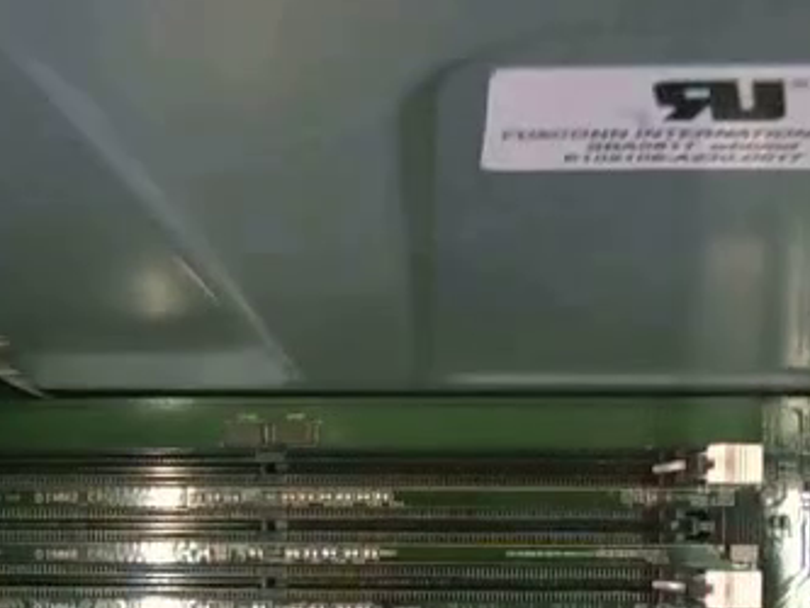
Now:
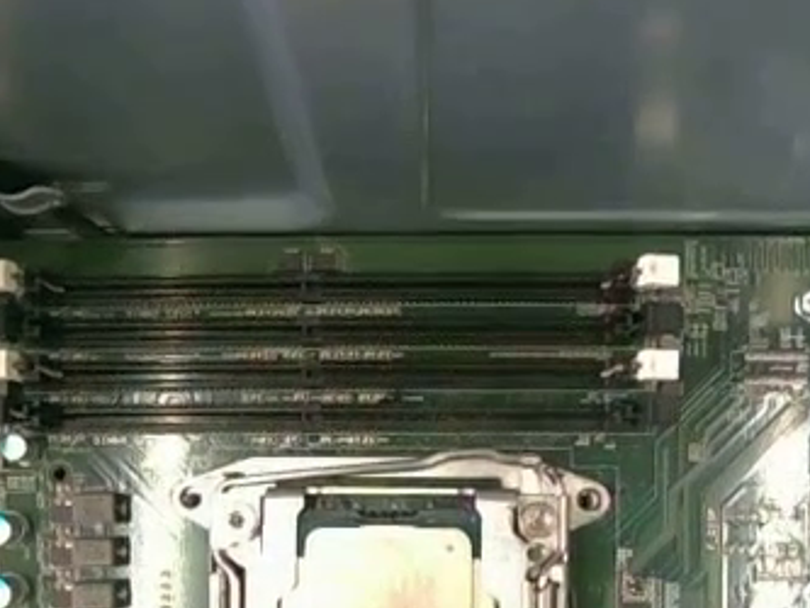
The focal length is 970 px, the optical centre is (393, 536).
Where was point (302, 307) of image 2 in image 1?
[262, 494]
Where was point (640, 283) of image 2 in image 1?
[711, 478]
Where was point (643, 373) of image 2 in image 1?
[714, 599]
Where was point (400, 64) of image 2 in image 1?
[382, 255]
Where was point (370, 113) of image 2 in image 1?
[342, 299]
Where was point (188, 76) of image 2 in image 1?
[67, 261]
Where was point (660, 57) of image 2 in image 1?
[786, 251]
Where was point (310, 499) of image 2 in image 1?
out of view
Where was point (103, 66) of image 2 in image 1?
out of view
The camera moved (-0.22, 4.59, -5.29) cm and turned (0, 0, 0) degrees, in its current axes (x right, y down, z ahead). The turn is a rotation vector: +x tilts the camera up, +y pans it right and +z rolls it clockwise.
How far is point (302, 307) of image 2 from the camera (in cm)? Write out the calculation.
Match in image 1: (262, 494)
Lens distortion: small
Without the rotation = (262, 494) rotated by (0, 0, 0) degrees = (262, 494)
Disparity in y = 494 − 307 = 187 px
Pixels from centre = 494 − 536 = -42 px
Depth = (focal length × move down − pixels from centre × move ahead) / disparity = (970 × 4.59 − (-42) × (-5.29)) / 187 = (4452.3 − 222.18) / 187 = 4230.12 / 187 = 22.6 cm
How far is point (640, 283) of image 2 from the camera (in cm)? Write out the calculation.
Match in image 1: (711, 478)
Lens distortion: small
Without the rotation = (711, 478) rotated by (0, 0, 0) degrees = (711, 478)
Disparity in y = 478 − 283 = 195 px
Pixels from centre = 478 − 536 = -58 px
Depth = (focal length × move down − pixels from centre × move ahead) / disparity = (970 × 4.59 − (-58) × (-5.29)) / 195 = (4452.3 − 306.82) / 195 = 4145.48 / 195 = 21.3 cm
